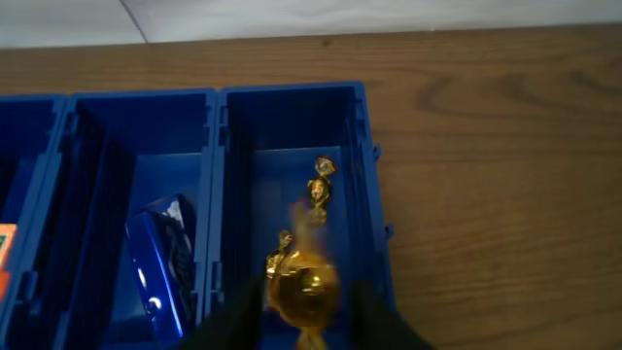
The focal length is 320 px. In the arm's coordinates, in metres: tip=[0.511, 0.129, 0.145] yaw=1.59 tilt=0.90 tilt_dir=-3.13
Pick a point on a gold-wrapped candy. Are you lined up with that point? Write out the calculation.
Gold-wrapped candy: pixel (303, 282)
Spot straight below the gripper: (310, 275)
Gap right in the picture ≈ -0.002 m
Gap up in the picture ≈ -0.003 m
Picture right, in the arm's axes = (cos(yaw), sin(yaw)) = (cos(1.59), sin(1.59)) = (-0.019, 1.000)
Picture up, in the arm's axes = (-sin(yaw), cos(yaw)) = (-1.000, -0.019)
Move = gap right × picture right + gap up × picture up = -0.002 × (-0.019, 1.000) + (-0.003) × (-1.000, -0.019) = (0.003, -0.002) m
Goal = tip + move = (0.511, 0.129) + (0.003, -0.002) = (0.514, 0.127) m
Distance to move = √(0.003² + (-0.002)²) = 0.004 m
Lined up (within 0.02 m)? 0.004 < 0.02, so yes
